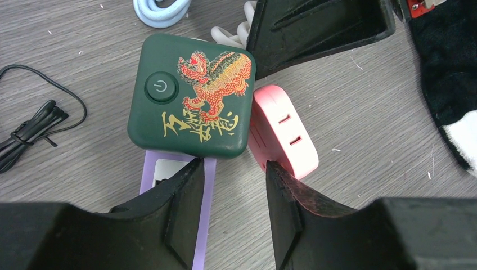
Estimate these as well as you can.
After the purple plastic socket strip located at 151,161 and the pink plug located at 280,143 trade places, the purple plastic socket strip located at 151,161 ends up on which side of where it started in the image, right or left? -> right
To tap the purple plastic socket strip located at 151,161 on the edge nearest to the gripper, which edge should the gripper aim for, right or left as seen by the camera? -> right
